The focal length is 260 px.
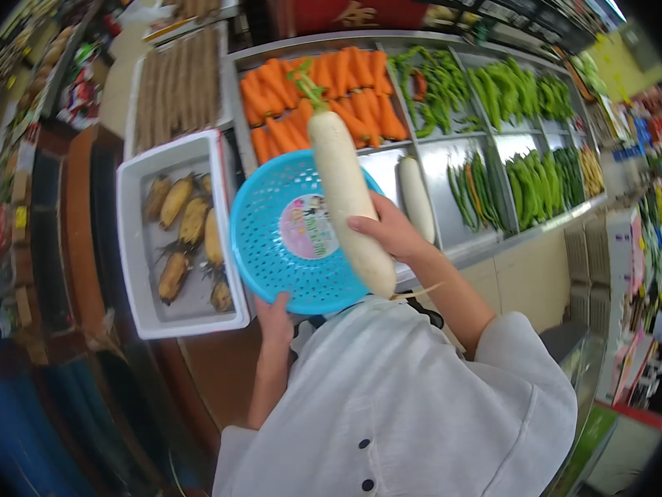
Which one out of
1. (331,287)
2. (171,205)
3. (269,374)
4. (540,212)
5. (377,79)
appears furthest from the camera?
(540,212)

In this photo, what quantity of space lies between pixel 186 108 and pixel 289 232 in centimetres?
56.1

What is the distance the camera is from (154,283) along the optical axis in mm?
602

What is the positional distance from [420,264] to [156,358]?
5.201 feet

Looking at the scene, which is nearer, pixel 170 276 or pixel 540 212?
pixel 170 276

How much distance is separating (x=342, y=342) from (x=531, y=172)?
946 mm

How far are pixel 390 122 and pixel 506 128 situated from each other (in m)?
0.546

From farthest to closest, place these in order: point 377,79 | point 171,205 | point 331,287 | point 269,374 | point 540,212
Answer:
point 540,212 > point 377,79 > point 171,205 > point 331,287 > point 269,374

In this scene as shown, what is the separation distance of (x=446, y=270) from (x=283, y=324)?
29.1 centimetres

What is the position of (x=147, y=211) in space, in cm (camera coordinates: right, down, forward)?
(-54.6, -11.3, 61.0)

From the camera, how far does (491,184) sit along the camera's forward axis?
2.664 ft

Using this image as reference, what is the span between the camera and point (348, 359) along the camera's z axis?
0.348 metres

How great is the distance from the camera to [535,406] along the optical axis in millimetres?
146

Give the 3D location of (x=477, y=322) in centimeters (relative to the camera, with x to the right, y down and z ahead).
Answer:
(23.6, 11.7, 34.7)

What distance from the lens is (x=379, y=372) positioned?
11.59 inches

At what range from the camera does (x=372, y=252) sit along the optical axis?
1.138 ft

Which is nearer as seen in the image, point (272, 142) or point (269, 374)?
point (269, 374)

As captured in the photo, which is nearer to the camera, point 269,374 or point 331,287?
point 269,374

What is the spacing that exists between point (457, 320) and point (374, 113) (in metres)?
0.623

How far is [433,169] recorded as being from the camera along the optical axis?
77.2 centimetres

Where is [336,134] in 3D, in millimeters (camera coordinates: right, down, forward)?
(8, -146, 302)

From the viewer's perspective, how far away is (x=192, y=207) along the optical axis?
0.620 m

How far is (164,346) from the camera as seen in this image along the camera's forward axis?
1.272m
